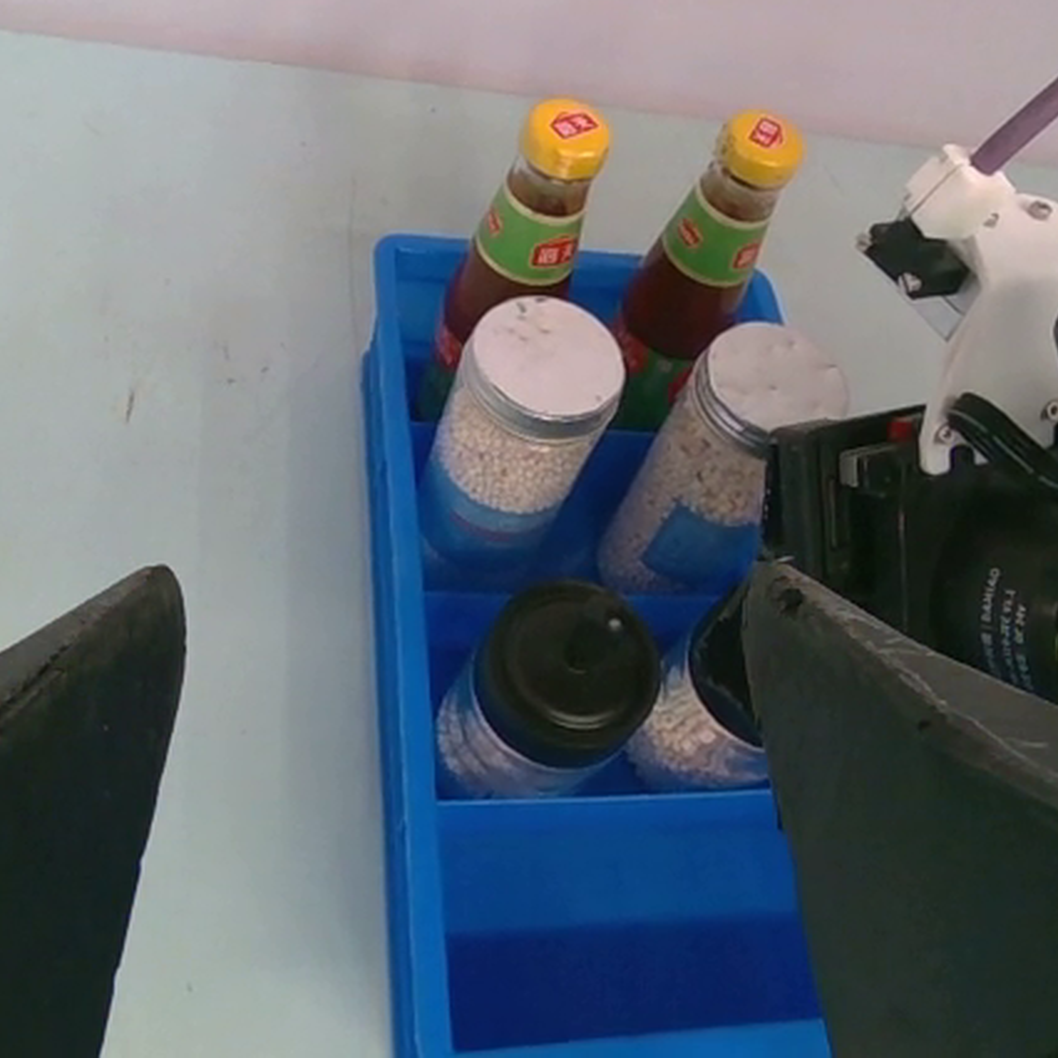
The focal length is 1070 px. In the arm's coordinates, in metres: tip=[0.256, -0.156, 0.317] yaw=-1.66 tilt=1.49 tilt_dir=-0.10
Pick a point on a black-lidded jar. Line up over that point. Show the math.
Black-lidded jar: pixel (545, 704)
Spot straight below the gripper: (281, 971)
Error right in the image ≈ 0.071 m
Error up in the image ≈ 0.067 m
Image right, in the arm's axes = (cos(yaw), sin(yaw)) = (cos(-1.66), sin(-1.66)) = (-0.089, -0.996)
Image up, in the arm's axes = (-sin(yaw), cos(yaw)) = (0.996, -0.089)
Move = error right × image right + error up × image up = 0.071 × (-0.089, -0.996) + 0.067 × (0.996, -0.089) = (0.060, -0.077) m
New position = tip + move = (0.256, -0.156) + (0.060, -0.077) = (0.316, -0.233) m
Length of the move = √(0.060² + (-0.077)²) = 0.098 m
Lined up already (within 0.02 m)? 0.098 ≥ 0.02, so no
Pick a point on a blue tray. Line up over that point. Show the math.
Blue tray: pixel (597, 935)
Spot straight below the gripper: (281, 971)
Error right in the image ≈ 0.123 m
Error up in the image ≈ 0.017 m
Image right, in the arm's axes = (cos(yaw), sin(yaw)) = (cos(-1.66), sin(-1.66)) = (-0.089, -0.996)
Image up, in the arm's axes = (-sin(yaw), cos(yaw)) = (0.996, -0.089)
Move = error right × image right + error up × image up = 0.123 × (-0.089, -0.996) + 0.017 × (0.996, -0.089) = (0.006, -0.124) m
New position = tip + move = (0.256, -0.156) + (0.006, -0.124) = (0.262, -0.280) m
Length of the move = √(0.006² + (-0.124)²) = 0.124 m
Lined up already (within 0.02 m)? 0.124 ≥ 0.02, so no
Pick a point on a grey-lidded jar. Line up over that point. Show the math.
Grey-lidded jar: pixel (537, 381)
Spot straight below the gripper: (281, 971)
Error right in the image ≈ 0.060 m
Error up in the image ≈ 0.169 m
Image right, in the arm's axes = (cos(yaw), sin(yaw)) = (cos(-1.66), sin(-1.66)) = (-0.089, -0.996)
Image up, in the arm's axes = (-sin(yaw), cos(yaw)) = (0.996, -0.089)
Move = error right × image right + error up × image up = 0.060 × (-0.089, -0.996) + 0.169 × (0.996, -0.089) = (0.163, -0.075) m
New position = tip + move = (0.256, -0.156) + (0.163, -0.075) = (0.419, -0.231) m
Length of the move = √(0.163² + (-0.075)²) = 0.179 m
Lined up already (within 0.02 m)? 0.179 ≥ 0.02, so no
